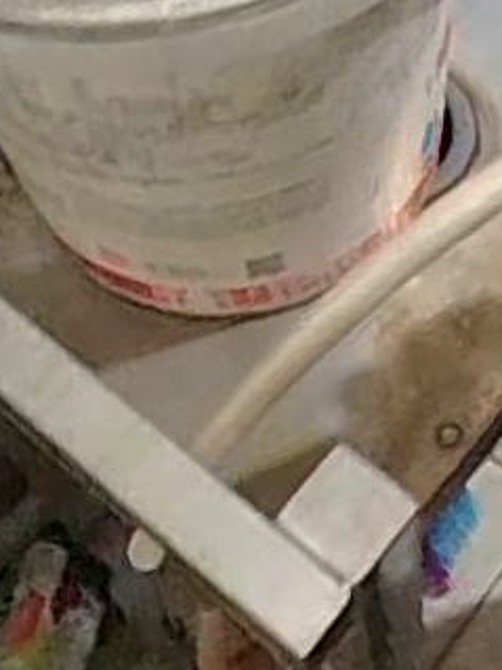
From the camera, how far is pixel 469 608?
1.328m

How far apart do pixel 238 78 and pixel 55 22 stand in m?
0.082

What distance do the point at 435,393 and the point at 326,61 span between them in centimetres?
23.3

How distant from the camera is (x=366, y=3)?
19.05 inches

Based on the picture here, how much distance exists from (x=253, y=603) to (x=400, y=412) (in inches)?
9.96

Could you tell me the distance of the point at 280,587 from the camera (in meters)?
0.447

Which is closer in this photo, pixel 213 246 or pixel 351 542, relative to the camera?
pixel 351 542

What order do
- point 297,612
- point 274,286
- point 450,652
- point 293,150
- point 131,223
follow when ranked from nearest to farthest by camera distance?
point 297,612 → point 293,150 → point 131,223 → point 274,286 → point 450,652

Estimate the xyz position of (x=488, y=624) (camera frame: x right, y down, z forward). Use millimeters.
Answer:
(258, 311, 1323)

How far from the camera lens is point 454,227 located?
0.455 metres

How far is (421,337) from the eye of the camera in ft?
2.287

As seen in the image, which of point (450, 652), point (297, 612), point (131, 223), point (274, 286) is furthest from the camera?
point (450, 652)

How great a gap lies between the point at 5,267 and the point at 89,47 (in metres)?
0.291

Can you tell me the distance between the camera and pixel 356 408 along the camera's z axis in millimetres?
686

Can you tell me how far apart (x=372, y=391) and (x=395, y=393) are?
1.3cm

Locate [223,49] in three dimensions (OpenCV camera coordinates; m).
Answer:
(-0.011, -0.115, 0.472)

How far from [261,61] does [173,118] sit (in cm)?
5.3

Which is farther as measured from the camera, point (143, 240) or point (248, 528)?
point (143, 240)

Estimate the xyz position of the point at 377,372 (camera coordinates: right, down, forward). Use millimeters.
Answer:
(73, 21, 692)

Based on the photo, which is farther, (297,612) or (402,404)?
(402,404)

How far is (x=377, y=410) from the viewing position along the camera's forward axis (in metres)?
0.684

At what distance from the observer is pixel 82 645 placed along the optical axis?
1.316m

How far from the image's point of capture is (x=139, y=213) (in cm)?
61.1
